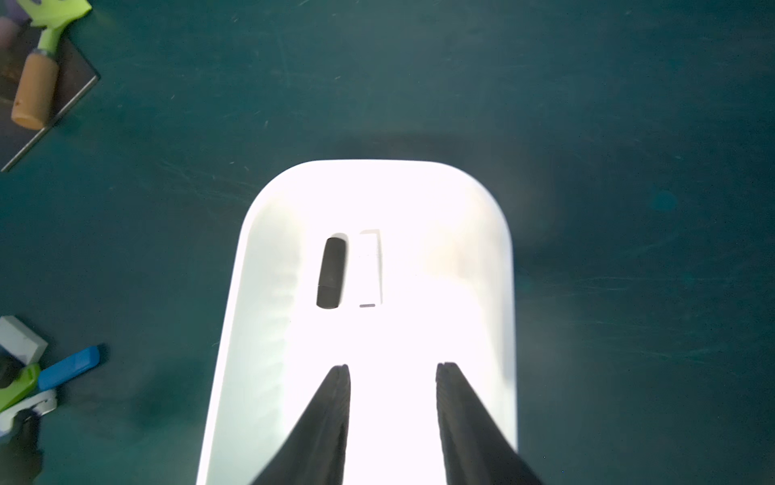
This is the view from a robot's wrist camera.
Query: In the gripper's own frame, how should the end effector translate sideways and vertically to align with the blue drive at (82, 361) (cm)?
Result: Shift 26.5 cm left and 11.0 cm down.
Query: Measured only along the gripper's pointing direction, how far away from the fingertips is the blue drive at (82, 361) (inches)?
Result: About 3.9 in, forward only.
